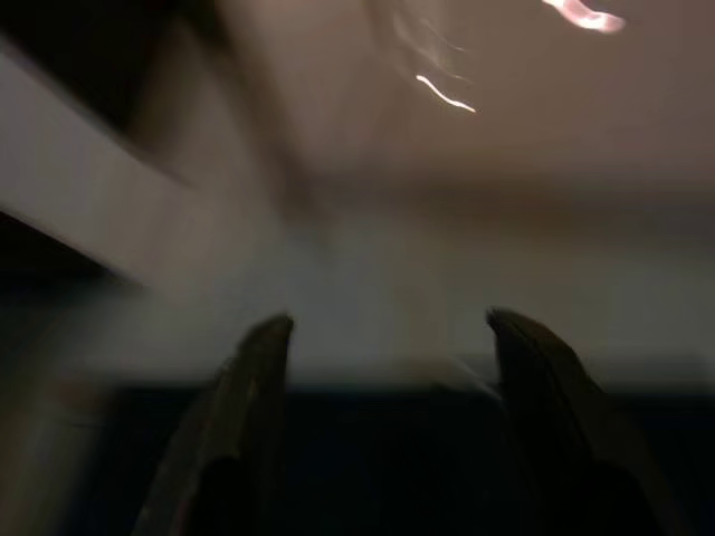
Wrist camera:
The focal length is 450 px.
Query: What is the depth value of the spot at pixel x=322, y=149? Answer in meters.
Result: The spot at pixel x=322, y=149 sits about 0.850 meters away.
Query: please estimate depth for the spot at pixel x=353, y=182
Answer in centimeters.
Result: Around 86.0 centimeters.
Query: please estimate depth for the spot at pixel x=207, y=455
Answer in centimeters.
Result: 6.6 centimeters or so.
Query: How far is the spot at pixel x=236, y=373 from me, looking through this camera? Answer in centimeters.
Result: About 8.1 centimeters from the camera.
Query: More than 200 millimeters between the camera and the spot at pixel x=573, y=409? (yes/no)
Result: No.
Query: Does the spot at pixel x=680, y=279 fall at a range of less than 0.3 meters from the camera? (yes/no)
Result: No.
